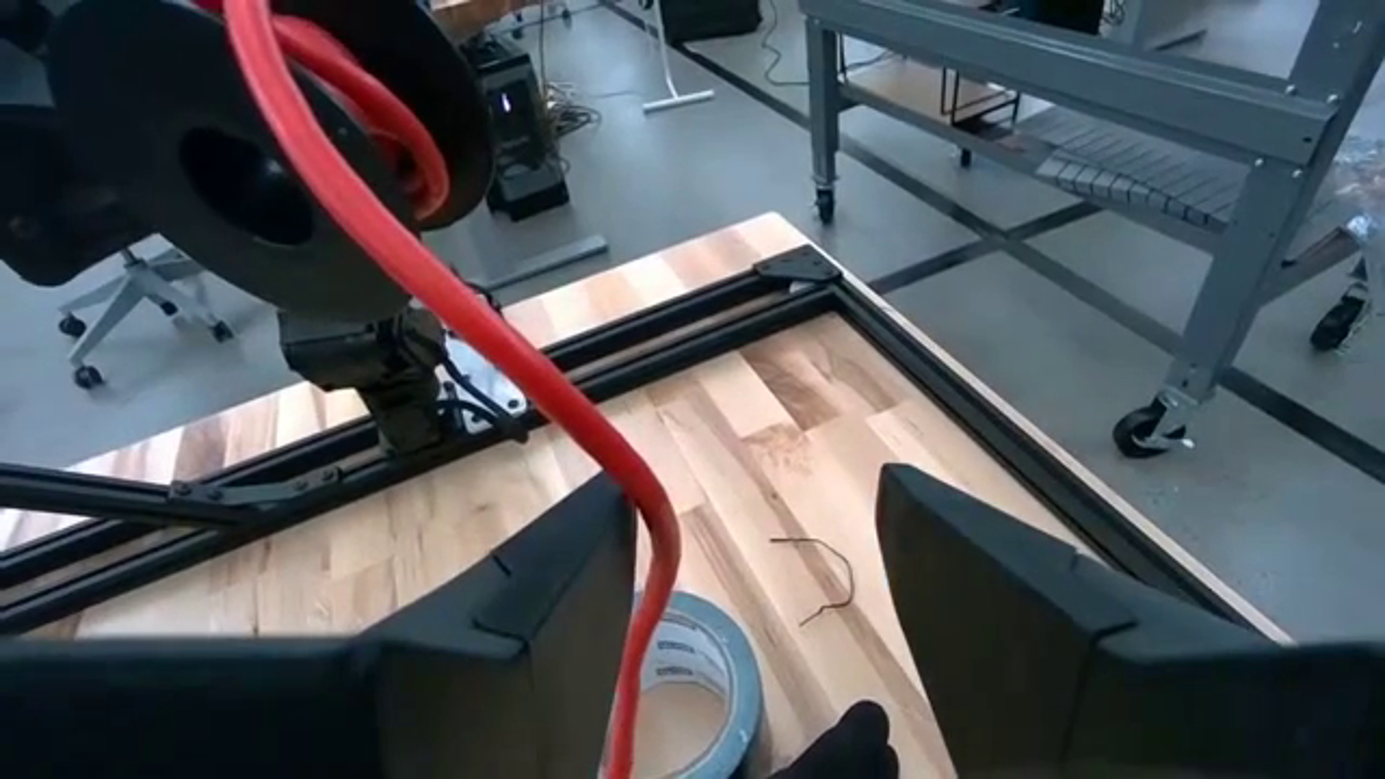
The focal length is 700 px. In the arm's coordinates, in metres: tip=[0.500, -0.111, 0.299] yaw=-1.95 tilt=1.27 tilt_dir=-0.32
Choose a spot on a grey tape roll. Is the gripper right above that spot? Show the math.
Grey tape roll: pixel (700, 650)
Where the gripper would land: below the picture
Error right in the picture ≈ -0.048 m
Error up in the picture ≈ 0.122 m
Picture right, in the arm's axes = (cos(yaw), sin(yaw)) = (cos(-1.95), sin(-1.95)) = (-0.370, -0.929)
Picture up, in the arm's axes = (-sin(yaw), cos(yaw)) = (0.929, -0.370)
Move = error right × picture right + error up × picture up = -0.048 × (-0.370, -0.929) + 0.122 × (0.929, -0.370) = (0.131, -0.001) m
New position = tip + move = (0.500, -0.111) + (0.131, -0.001) = (0.631, -0.112) m
Length of the move = √(0.131² + (-0.001)²) = 0.131 m
Lined up (within 0.02 m)? 0.131 ≥ 0.02, so no
